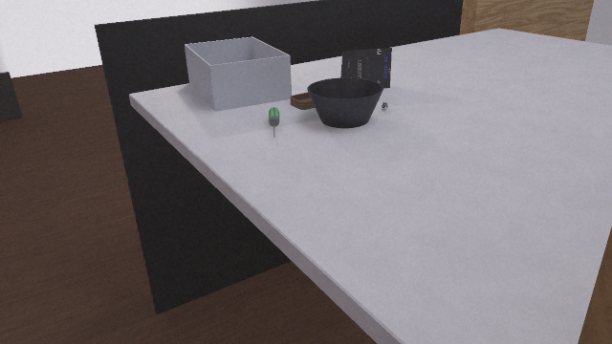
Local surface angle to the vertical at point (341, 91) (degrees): 22
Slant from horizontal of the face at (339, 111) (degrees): 68
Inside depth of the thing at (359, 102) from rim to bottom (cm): 6.1
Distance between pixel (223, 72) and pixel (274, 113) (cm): 15.1
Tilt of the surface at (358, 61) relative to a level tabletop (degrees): 90
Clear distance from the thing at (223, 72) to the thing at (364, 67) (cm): 12.1
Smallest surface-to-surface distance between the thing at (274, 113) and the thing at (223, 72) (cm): 8.6
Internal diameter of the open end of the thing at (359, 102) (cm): 13.7
